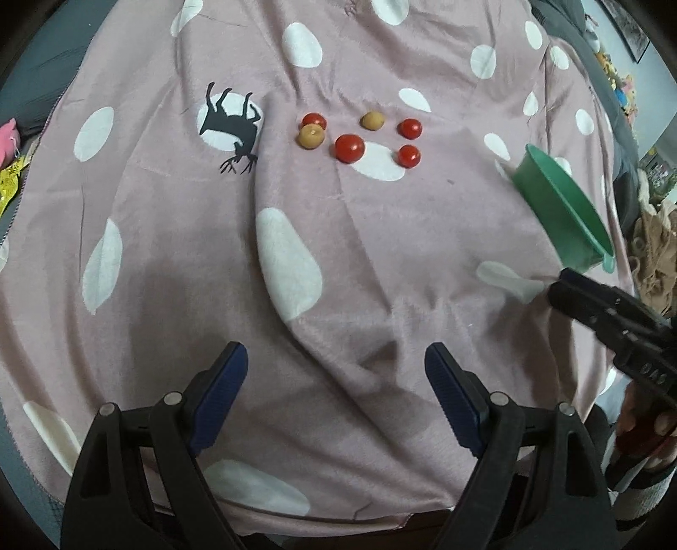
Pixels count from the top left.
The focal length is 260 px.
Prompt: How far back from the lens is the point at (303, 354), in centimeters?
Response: ~13.7 cm

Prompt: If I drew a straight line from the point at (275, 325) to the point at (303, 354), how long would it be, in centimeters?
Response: ~2.3 cm

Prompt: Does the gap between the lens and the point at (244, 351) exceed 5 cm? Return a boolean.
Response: true

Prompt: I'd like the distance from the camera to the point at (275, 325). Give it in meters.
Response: ~0.141 m

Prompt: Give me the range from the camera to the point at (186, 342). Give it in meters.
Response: ~0.122 m

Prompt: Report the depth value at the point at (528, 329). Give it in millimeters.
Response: ~181 mm

